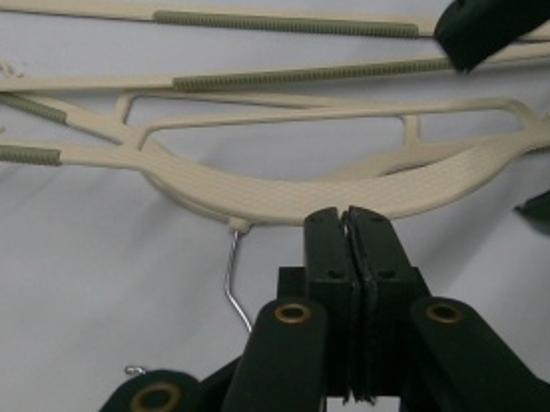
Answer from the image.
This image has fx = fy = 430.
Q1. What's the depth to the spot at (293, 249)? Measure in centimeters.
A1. 18.9

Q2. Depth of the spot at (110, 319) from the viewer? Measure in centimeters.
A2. 18.6

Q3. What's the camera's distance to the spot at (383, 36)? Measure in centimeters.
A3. 23.4

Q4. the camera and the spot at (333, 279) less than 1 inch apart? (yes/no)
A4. no

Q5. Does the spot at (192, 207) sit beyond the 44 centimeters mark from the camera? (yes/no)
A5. no

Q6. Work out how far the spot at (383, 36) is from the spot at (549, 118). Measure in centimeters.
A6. 9.4

